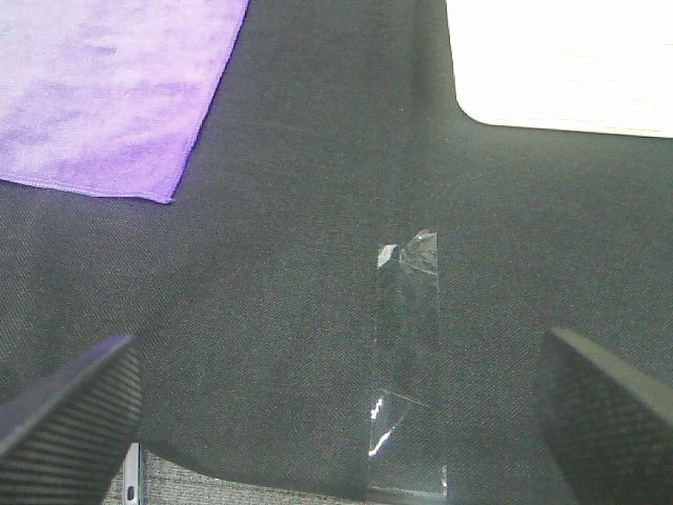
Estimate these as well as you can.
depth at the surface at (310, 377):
34.0cm
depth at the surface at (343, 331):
35.8cm
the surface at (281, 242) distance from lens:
39.5cm
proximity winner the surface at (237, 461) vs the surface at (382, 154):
The surface at (237, 461)
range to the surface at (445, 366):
34.8cm
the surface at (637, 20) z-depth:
56.3cm
